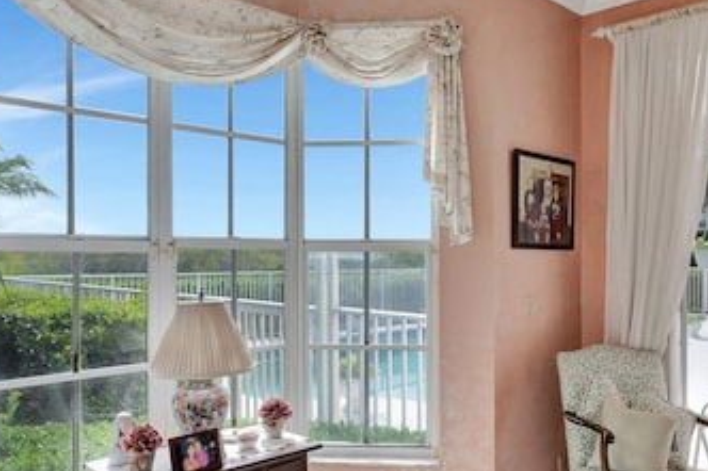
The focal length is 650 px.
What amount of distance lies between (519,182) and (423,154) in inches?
19.7

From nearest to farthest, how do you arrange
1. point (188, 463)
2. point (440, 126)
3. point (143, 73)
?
1. point (188, 463)
2. point (143, 73)
3. point (440, 126)

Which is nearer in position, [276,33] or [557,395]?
[276,33]

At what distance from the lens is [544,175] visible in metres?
3.33

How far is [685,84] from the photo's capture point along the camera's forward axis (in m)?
3.12

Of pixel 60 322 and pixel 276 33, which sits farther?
pixel 276 33

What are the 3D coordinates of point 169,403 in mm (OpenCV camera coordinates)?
(-746, 679, 2618)

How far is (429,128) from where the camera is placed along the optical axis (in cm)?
301

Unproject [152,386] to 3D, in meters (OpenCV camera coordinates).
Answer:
(-0.80, 0.60, 2.58)

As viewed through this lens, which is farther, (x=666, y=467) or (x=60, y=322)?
(x=666, y=467)

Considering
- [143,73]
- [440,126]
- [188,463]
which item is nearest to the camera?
[188,463]

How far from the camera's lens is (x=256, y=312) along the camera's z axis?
2982mm

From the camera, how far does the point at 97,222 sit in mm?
2456

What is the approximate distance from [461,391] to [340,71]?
160cm

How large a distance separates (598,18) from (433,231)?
61.9 inches

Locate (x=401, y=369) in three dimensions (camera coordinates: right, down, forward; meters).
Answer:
(0.23, 0.65, 3.17)

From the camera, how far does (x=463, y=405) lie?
308 cm

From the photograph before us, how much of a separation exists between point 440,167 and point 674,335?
1.61m

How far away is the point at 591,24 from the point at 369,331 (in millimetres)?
2087

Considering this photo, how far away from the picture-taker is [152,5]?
246 centimetres

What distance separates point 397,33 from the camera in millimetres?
3004

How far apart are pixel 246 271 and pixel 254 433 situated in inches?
29.1

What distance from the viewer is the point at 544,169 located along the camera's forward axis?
10.9ft
